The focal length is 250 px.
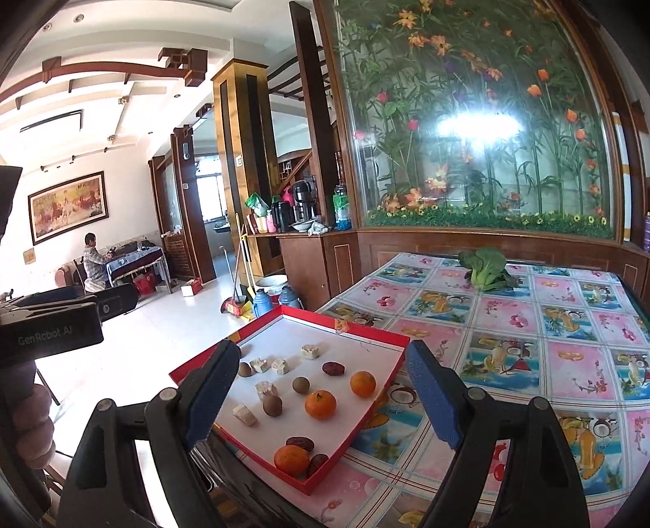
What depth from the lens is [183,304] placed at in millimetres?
2735

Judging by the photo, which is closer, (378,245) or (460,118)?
(460,118)

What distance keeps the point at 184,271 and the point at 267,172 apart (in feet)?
8.178

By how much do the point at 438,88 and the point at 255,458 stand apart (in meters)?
1.688

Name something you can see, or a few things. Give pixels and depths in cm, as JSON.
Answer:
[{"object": "flower mural", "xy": [466, 121], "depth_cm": 103.2}, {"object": "floral patchwork cloth", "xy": [528, 345], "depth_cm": 28.2}, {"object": "red-rimmed tray", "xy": [389, 334], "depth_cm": 36.2}, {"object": "green leafy vegetable", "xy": [485, 269], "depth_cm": 47.3}]

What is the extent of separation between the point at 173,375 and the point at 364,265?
1498mm

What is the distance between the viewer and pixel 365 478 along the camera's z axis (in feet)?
0.569

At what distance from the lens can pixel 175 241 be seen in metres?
3.635

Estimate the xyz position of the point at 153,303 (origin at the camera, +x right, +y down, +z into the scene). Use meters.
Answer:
(-2.320, 0.393, 2.873)

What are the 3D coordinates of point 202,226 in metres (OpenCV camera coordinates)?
(-1.791, -0.728, 3.401)

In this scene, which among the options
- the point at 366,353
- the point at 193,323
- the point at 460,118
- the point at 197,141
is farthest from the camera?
the point at 197,141

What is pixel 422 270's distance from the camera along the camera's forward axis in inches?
26.29

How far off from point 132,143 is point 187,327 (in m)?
3.890

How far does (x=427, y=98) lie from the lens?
43.60 inches

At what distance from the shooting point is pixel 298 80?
2.956 meters

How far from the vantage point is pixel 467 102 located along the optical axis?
97.7 cm

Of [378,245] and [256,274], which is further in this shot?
[256,274]

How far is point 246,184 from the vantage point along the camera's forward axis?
6.624ft
